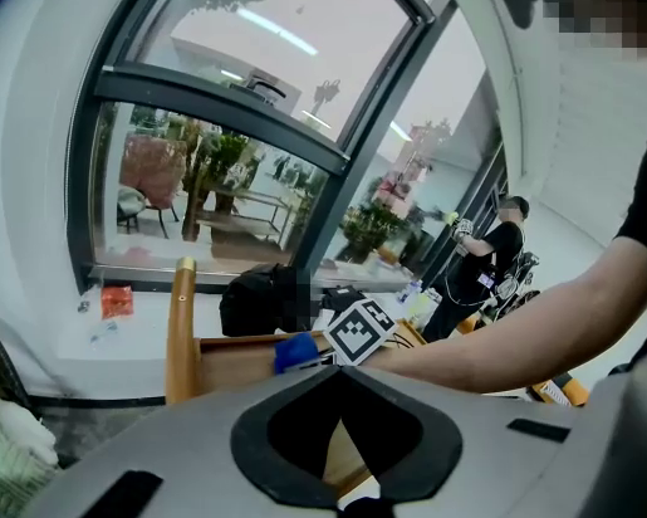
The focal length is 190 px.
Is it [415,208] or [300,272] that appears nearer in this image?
[300,272]

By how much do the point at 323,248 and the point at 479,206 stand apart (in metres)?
1.898

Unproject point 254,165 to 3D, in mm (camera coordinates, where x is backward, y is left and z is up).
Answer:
(-651, 254, 346)

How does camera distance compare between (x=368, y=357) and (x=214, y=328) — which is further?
(x=214, y=328)

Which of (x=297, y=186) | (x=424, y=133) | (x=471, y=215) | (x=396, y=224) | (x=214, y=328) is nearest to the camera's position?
(x=214, y=328)

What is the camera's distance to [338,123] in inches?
25.74

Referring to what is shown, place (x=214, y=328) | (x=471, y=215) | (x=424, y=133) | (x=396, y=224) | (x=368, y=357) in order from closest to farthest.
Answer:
(x=368, y=357) → (x=214, y=328) → (x=424, y=133) → (x=396, y=224) → (x=471, y=215)

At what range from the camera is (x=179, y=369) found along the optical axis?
0.415 feet

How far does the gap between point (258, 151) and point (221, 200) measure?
0.734ft

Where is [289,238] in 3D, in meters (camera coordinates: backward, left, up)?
(-0.895, 0.161, 0.099)

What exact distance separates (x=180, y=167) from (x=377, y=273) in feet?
4.647

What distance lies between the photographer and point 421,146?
1019 millimetres

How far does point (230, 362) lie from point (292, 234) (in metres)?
0.677

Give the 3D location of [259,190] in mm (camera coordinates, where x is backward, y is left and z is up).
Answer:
(-712, 250, 269)

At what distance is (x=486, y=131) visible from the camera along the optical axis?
49.55 inches

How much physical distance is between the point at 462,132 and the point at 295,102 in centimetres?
138.7

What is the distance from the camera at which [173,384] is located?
0.376 feet

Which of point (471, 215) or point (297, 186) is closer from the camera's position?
point (297, 186)

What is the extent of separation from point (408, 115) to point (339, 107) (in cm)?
49.5

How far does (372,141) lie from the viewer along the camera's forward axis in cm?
67.1

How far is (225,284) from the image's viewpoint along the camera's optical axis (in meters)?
0.745

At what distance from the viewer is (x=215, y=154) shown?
570 mm

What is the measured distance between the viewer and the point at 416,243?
1616 mm
